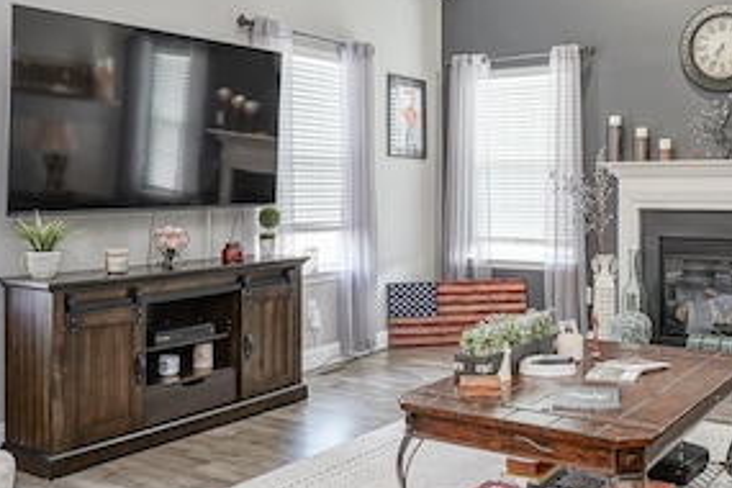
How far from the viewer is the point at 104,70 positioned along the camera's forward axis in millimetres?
4427

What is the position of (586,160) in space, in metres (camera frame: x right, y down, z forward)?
(1.67, -0.63, 6.14)

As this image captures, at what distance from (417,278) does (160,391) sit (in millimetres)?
2918

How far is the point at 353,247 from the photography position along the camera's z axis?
6.17m

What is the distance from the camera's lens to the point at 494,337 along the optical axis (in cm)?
312

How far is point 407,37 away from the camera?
266 inches

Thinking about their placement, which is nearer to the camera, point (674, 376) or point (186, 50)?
point (674, 376)

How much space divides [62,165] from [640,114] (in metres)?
3.76

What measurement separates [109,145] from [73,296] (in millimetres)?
864

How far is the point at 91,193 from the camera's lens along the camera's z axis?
4460 mm

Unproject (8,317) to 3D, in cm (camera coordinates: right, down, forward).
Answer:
(-162, 33, 424)

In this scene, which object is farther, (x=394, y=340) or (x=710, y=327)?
(x=394, y=340)

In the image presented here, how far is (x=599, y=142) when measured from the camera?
6.05 metres

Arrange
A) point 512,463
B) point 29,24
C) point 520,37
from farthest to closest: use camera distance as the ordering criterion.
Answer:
point 520,37 → point 29,24 → point 512,463

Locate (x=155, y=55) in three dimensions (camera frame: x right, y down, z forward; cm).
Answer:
(-107, -99, 463)

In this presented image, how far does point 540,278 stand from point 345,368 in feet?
5.48

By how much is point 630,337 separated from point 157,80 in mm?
3344

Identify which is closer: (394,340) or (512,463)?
(512,463)

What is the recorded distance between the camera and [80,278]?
4146 millimetres

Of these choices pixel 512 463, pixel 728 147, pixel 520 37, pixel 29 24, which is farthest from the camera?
pixel 520 37

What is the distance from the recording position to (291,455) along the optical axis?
13.6 feet

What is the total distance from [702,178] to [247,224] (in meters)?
3.01

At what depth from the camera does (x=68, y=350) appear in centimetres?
406
